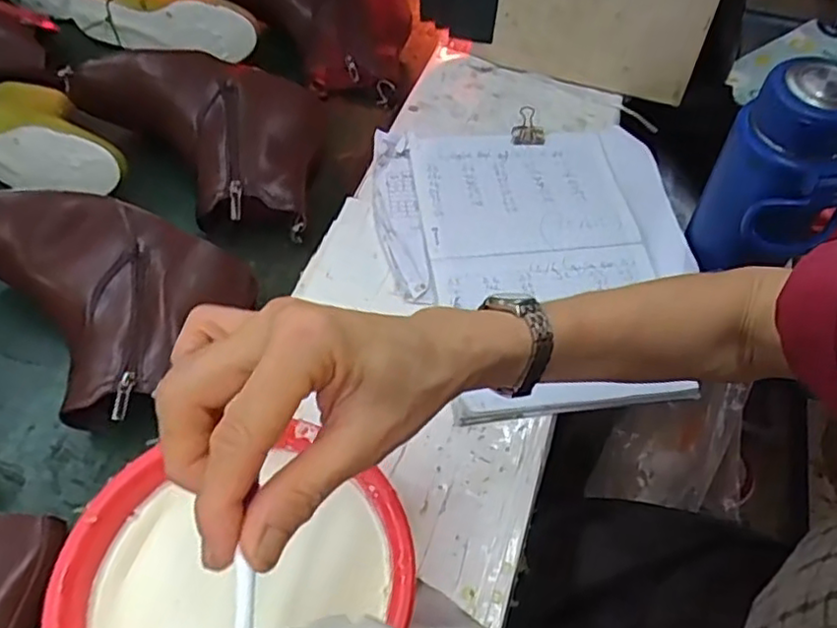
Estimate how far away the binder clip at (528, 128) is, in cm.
68.5
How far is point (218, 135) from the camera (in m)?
0.582
